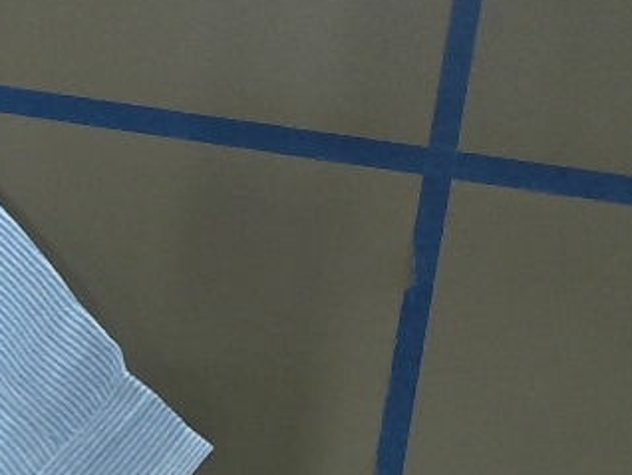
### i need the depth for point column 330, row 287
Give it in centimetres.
32.3 centimetres

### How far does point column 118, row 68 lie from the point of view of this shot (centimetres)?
33.4 centimetres

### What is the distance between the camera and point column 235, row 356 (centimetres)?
32.3 centimetres

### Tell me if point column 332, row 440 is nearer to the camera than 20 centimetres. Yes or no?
no

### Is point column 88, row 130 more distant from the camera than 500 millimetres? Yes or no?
no

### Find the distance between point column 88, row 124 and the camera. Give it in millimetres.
333 millimetres

